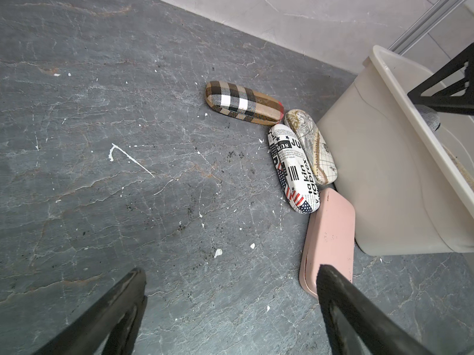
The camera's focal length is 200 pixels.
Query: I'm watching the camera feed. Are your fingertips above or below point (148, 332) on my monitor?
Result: above
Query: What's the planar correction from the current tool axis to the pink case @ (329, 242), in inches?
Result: right: 5.7 inches; down: 5.4 inches
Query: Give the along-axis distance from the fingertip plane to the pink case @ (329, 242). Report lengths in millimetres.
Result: 157 millimetres
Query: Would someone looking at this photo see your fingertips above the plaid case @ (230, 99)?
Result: no
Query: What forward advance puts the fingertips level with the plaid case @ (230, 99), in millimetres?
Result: 292 millimetres
